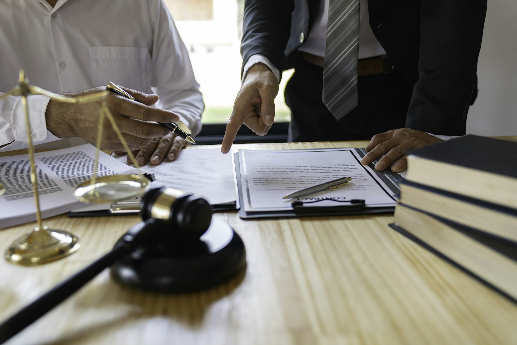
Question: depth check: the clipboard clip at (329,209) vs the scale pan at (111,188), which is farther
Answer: The clipboard clip

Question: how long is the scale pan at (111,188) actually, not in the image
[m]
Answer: 0.081m

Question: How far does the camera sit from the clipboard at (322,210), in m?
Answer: 0.618m

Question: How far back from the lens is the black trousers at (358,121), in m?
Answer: 1.132m

